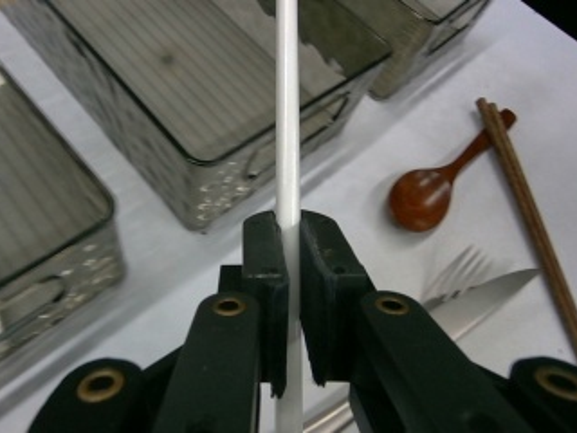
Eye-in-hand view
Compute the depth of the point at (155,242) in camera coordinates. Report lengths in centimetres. 23.0
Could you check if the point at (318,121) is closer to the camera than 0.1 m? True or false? false
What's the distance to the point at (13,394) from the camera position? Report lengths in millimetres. 178
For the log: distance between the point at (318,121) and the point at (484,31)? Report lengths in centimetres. 28.1
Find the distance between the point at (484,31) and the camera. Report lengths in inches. 16.5
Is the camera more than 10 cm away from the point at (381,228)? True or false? true
